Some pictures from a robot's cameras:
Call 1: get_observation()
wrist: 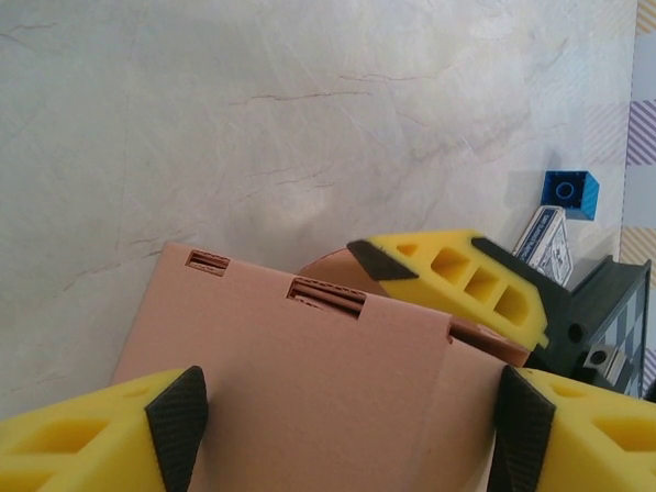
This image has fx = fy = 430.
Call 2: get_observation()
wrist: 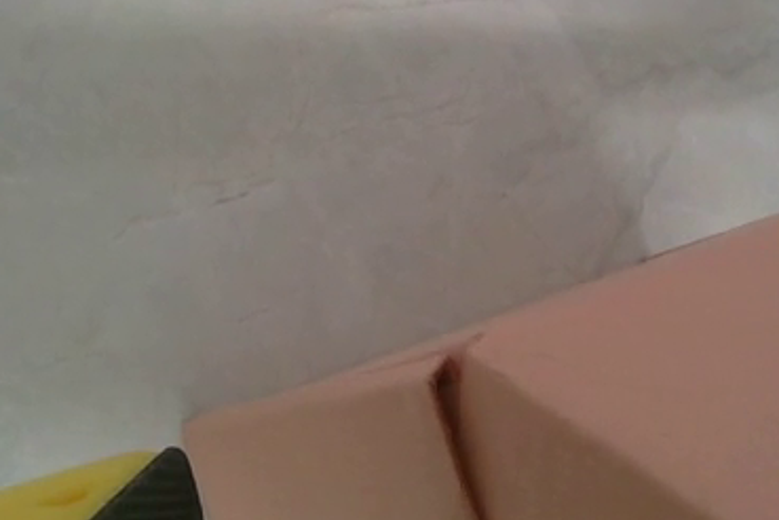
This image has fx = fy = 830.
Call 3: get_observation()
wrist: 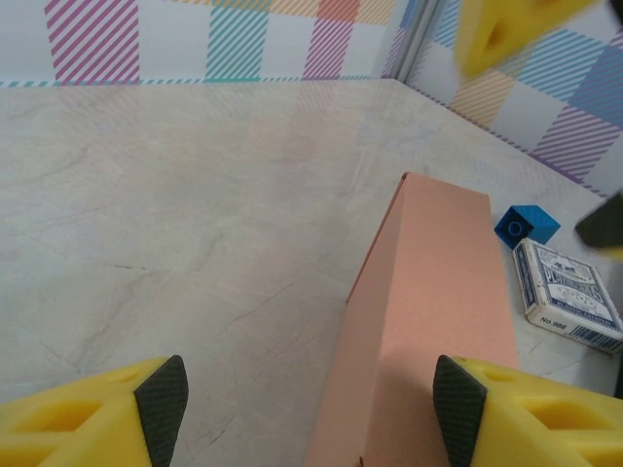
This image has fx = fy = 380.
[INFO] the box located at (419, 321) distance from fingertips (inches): 1.6
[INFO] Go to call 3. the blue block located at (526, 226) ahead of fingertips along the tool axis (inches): 9.8
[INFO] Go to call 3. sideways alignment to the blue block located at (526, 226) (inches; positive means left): -8.0
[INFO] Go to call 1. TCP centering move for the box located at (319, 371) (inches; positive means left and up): [0.2, 0.4]
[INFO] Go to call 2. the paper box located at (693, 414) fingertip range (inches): 1.1
